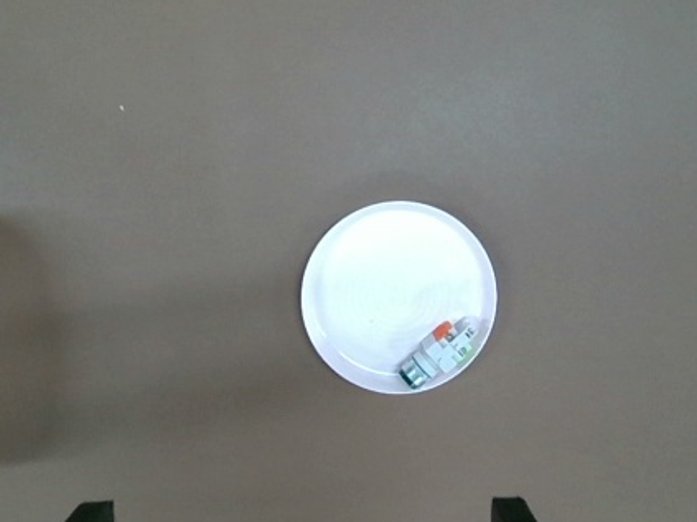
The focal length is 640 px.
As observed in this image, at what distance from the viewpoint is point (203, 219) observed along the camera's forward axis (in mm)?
611

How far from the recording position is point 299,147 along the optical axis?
603 mm

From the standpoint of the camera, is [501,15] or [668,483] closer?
[501,15]

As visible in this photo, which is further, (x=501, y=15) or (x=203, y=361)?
(x=203, y=361)

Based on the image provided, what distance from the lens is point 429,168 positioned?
1.979ft

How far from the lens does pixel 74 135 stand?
605mm

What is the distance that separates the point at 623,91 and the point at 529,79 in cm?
8.8

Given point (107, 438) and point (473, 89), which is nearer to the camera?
point (473, 89)

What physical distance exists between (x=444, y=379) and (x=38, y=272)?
0.406 m

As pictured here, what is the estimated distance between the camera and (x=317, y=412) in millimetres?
630

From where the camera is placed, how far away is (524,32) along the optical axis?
58.8cm

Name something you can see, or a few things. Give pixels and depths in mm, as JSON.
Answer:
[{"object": "pink plate", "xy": [396, 293], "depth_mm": 615}]

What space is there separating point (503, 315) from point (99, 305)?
394 mm

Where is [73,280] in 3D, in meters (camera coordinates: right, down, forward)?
(-0.269, 0.020, 0.620)

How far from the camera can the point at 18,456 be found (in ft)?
2.098

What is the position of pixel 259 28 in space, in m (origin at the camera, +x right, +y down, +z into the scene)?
(-0.082, -0.214, 0.591)

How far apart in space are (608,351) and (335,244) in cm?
28.6

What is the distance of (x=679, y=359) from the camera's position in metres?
0.618
